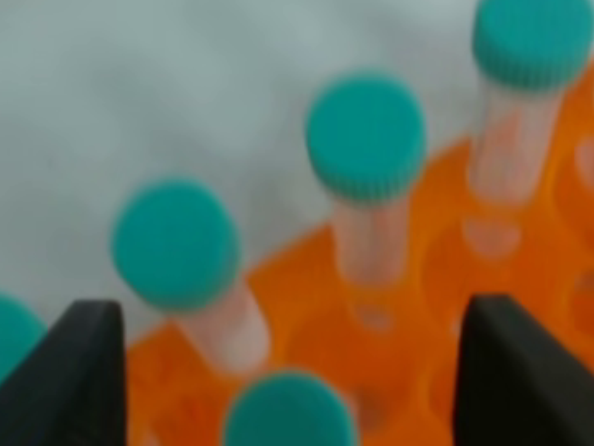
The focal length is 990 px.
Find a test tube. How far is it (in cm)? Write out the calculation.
Position in the image: (176, 244)
Opposite edges: (166, 313), (238, 241)
Size in pixels = sqrt((238 - 166)^2 + (313 - 241)^2) = 102 px
Real size ≈ 1.6 cm
Depth = focal length * real size / size in pixels = 990 * 1.6 / 102 = 15.5 cm
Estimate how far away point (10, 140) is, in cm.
31.1
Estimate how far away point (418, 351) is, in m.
0.218
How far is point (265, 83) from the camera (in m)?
0.312
